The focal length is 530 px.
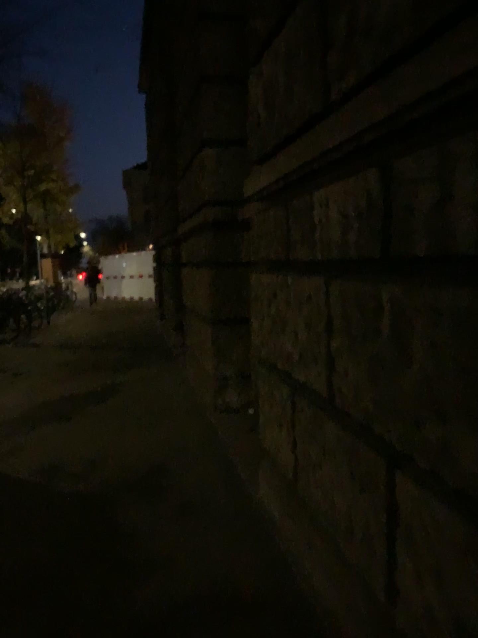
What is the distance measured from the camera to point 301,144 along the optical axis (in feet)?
6.15

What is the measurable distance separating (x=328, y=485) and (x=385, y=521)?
48cm

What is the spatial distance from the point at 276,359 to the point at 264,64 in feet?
4.59

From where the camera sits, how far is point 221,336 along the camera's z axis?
480cm

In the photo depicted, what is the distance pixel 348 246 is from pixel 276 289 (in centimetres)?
91

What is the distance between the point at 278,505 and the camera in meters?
2.67

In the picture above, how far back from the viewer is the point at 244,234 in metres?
4.34

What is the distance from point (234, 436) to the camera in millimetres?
4023

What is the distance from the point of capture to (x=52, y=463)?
3689 millimetres

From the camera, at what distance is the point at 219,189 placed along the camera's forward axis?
4.51 meters

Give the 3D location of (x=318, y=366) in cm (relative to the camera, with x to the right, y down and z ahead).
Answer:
(31, 21, 204)

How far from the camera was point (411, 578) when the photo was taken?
1397mm

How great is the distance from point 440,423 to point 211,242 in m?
3.59

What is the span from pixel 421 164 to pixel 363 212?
33 centimetres

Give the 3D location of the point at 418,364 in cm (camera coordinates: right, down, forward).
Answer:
(44, 13, 131)

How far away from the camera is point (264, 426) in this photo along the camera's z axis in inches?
112

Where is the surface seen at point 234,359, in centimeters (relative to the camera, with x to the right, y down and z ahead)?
(-4, 42, 480)

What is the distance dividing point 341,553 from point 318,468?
31 centimetres
